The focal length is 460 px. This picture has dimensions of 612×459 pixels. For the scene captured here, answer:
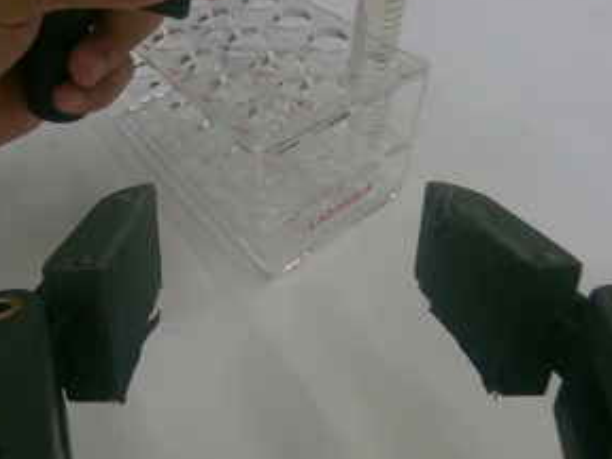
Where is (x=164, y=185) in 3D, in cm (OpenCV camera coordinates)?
(-7.4, -2.3, 23.4)

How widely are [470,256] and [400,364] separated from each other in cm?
10.1

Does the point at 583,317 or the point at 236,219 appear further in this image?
the point at 236,219

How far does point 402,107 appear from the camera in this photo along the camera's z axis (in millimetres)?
273

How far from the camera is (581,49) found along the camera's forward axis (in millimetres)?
307

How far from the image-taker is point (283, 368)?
0.176 meters

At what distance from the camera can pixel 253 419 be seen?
164 mm

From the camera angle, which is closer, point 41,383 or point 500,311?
point 41,383

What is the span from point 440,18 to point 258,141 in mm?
249

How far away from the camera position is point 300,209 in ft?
0.601

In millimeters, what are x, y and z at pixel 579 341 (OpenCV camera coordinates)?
(40, 16, 73)

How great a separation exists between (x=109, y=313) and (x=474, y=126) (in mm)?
239

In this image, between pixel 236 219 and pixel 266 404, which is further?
pixel 236 219

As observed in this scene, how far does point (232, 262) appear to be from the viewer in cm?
20.5

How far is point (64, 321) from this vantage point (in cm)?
6.8

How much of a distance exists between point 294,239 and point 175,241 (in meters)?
0.059

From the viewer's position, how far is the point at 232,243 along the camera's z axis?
212 millimetres

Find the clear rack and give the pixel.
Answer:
(275, 126)
